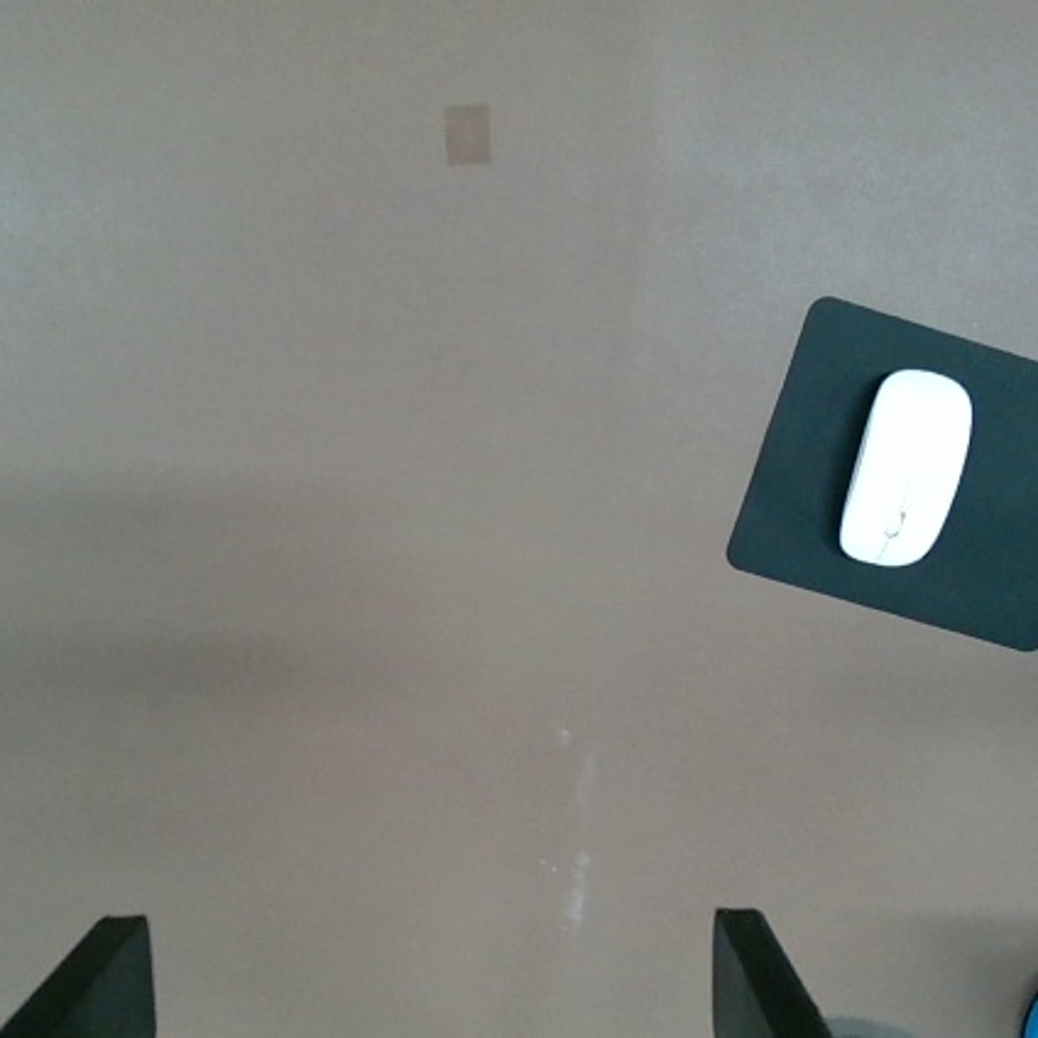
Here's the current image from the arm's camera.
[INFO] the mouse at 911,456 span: 10.9 centimetres
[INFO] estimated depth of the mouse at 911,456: 52.2 centimetres
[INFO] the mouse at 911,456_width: 5.9 centimetres
